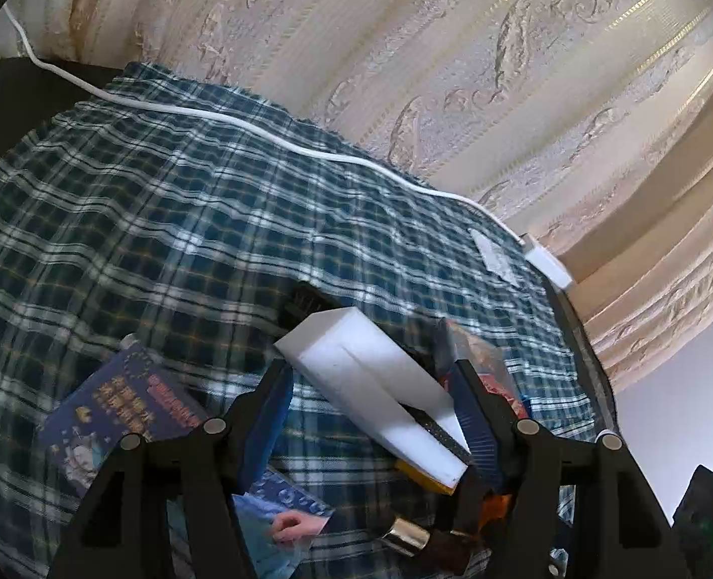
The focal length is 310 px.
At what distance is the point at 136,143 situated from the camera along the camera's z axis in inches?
6.69

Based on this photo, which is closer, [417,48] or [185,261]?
[185,261]

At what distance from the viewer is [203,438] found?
70 millimetres

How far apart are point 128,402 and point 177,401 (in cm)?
1.9

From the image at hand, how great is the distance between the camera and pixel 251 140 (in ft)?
0.801

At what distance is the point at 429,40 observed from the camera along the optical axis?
0.780ft

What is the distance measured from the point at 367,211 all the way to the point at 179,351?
199mm

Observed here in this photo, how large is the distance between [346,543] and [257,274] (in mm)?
151

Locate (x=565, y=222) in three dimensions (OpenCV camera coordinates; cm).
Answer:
(37.7, -12.0, 45.4)

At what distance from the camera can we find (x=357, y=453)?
141 millimetres

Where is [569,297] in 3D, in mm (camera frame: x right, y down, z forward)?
(445, 18, 535)

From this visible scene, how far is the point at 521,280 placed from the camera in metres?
0.404

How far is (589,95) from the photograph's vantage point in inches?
9.51

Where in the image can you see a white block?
(374, 377)

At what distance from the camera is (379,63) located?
25.7 cm

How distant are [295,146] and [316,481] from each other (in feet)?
0.886

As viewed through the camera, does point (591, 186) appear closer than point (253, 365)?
No

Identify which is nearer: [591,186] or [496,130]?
[496,130]
